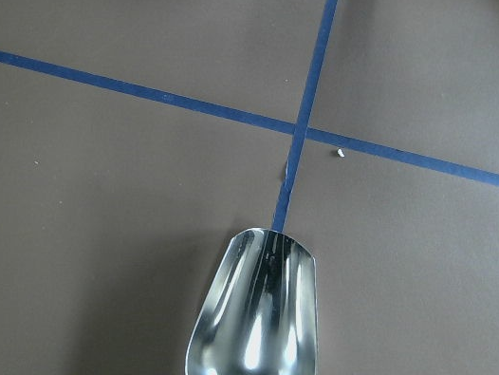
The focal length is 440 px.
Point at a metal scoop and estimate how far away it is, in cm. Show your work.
Pixel: (256, 323)
Edges: (205, 301), (315, 301)
Span in pixels = 315 - 205 = 110 px
Physical span ~ 8.9 cm
Distance = focal length * physical span / span in pixels = 440 * 8.9 / 110 = 35.6 cm
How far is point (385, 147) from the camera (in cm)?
38.3
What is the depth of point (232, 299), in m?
0.343
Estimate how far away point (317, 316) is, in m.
0.366
